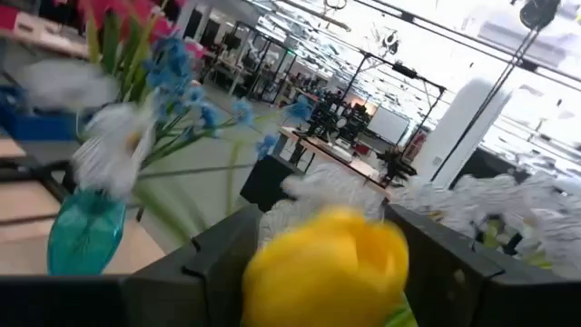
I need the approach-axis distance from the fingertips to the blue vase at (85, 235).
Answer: 18.2 cm
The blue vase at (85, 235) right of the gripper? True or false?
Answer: False
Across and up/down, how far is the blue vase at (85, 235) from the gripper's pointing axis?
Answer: Left by 24.2 cm; down by 13.2 cm
